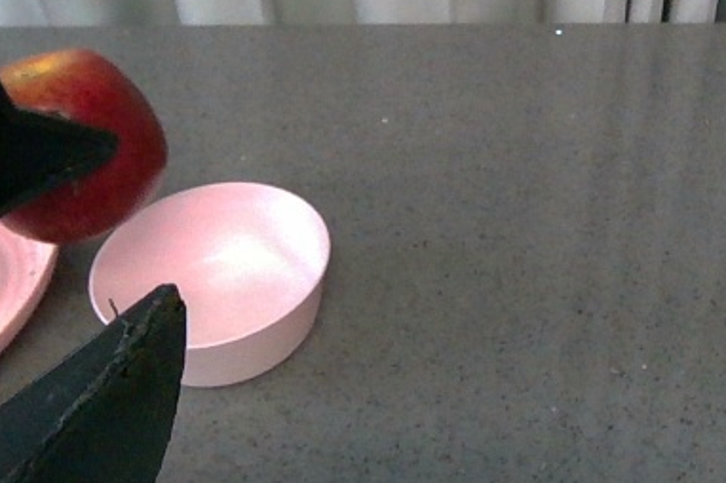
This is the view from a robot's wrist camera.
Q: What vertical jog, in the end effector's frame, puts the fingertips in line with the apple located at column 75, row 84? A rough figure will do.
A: Down: 7 centimeters
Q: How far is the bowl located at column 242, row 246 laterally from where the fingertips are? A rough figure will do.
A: Left: 12 centimeters
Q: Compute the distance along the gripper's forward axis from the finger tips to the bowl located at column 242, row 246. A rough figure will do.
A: Approx. 28 centimeters
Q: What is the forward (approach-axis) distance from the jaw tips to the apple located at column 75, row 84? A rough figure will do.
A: Approx. 21 centimeters
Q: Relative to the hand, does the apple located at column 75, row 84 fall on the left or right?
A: Left
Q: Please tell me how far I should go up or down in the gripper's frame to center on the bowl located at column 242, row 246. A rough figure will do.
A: Down: 21 centimeters
